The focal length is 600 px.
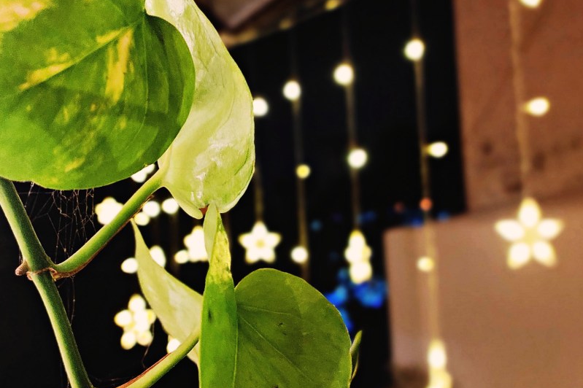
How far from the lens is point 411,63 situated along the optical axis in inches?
104

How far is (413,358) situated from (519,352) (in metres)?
0.51

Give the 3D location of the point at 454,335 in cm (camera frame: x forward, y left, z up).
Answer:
(256, -69, -60)

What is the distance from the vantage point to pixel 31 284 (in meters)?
0.44

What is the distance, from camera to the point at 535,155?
7.82 ft

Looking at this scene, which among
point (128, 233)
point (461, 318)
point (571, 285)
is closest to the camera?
point (128, 233)

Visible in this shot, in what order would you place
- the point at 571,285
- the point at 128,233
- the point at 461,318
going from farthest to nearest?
the point at 461,318 > the point at 571,285 > the point at 128,233

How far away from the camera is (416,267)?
275 cm

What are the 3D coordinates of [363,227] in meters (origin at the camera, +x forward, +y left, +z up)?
(2.78, -0.33, -0.16)

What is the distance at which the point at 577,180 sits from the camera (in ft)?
7.41

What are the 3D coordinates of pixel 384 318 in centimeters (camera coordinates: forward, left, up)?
(282, -43, -58)

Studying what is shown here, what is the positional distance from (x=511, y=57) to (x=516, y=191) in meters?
0.53

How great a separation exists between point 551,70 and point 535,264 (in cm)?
72

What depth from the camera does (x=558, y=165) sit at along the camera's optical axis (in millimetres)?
2309

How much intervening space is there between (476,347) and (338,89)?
1.24 metres

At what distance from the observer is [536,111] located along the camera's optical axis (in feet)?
7.75

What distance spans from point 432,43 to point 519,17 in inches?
14.5

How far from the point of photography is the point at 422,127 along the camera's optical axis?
103 inches

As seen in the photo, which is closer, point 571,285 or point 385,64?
point 571,285

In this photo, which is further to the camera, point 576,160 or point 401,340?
point 401,340

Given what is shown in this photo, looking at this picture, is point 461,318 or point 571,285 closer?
point 571,285

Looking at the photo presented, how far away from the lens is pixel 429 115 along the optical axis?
264 cm

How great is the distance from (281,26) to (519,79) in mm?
977
